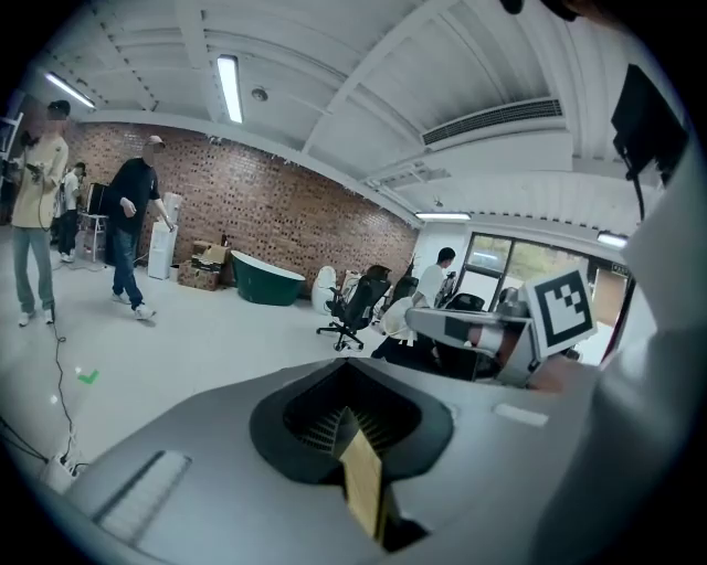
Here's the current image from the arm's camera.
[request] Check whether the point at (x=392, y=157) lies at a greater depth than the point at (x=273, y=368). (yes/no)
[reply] yes
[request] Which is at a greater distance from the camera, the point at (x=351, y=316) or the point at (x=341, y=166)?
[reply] the point at (x=341, y=166)
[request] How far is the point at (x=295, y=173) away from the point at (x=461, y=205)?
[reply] about 3.38 metres
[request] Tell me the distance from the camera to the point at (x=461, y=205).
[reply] about 2.98 metres
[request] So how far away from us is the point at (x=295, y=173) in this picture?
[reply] about 2.64 metres
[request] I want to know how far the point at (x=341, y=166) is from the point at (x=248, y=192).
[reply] about 1.87 metres
